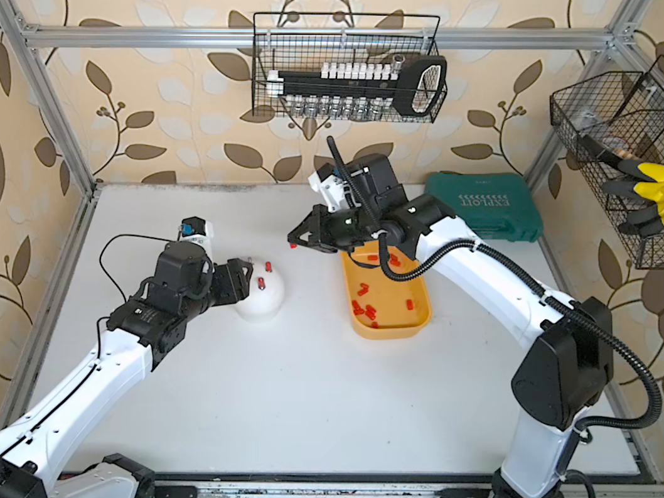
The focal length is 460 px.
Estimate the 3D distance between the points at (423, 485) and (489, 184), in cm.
73.4
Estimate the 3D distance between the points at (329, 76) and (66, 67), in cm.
58.8
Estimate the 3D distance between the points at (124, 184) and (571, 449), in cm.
109.8
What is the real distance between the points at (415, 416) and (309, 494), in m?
0.242
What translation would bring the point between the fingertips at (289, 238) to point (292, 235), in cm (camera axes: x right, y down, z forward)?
0.4, -0.5, -1.3
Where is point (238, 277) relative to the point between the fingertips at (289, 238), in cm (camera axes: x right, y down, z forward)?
-8.3, 6.1, -8.3
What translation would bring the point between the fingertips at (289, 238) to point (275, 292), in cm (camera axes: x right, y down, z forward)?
-2.5, 10.9, 10.3
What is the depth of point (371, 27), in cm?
93.8
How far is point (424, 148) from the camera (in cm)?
117.3
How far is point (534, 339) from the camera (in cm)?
48.9
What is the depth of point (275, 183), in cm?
126.6
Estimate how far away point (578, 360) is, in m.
0.509
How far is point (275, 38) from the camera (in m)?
0.925
